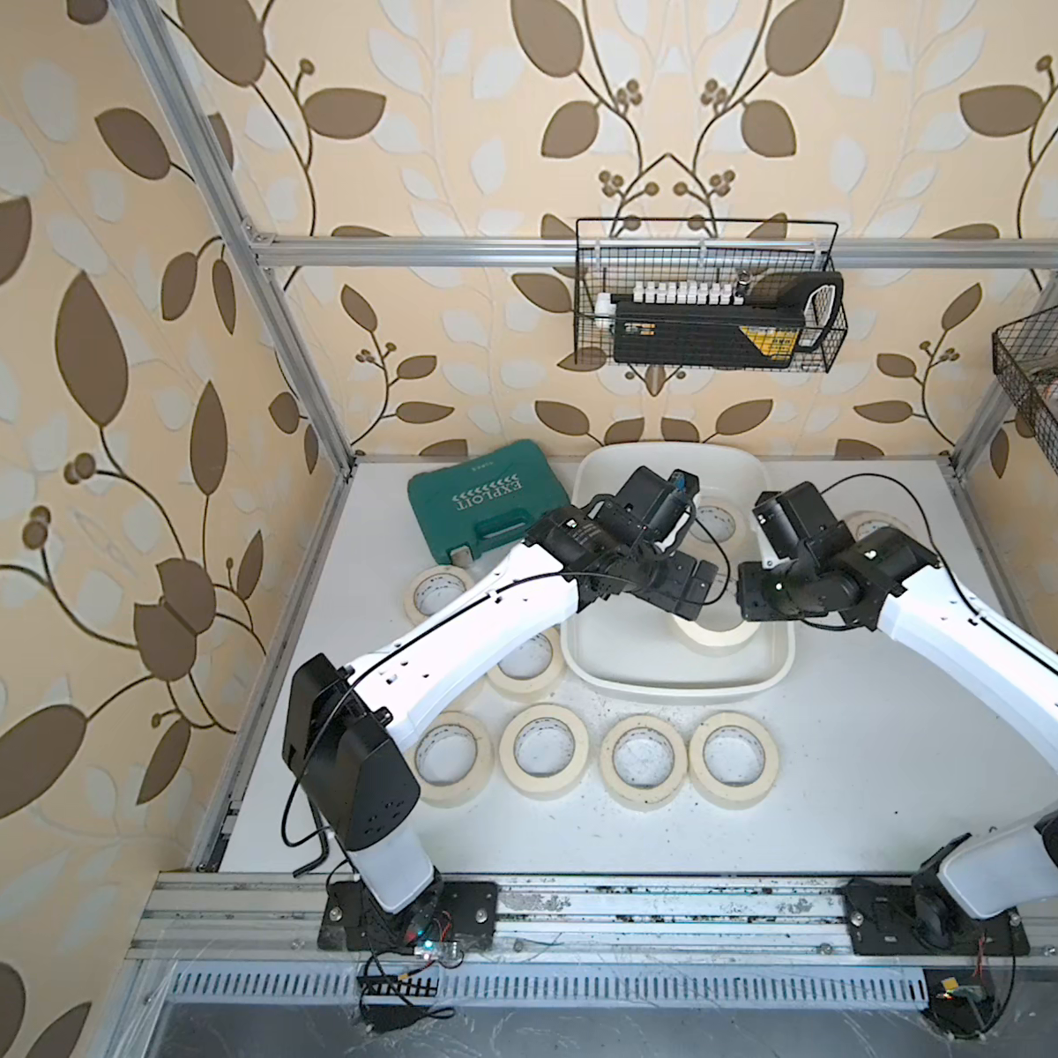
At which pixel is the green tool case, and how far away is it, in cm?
(452, 504), 110.8 cm
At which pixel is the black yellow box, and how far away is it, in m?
(782, 316), 0.850 m
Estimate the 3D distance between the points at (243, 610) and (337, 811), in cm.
62.8
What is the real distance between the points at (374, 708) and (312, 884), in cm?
50.5
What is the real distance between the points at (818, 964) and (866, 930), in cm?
6.8
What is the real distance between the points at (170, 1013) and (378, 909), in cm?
32.0
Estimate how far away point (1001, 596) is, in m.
1.068
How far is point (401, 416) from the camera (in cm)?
120.1
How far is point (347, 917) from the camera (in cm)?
75.0
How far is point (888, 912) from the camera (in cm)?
75.2
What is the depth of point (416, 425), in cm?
121.2
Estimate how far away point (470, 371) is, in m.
1.117
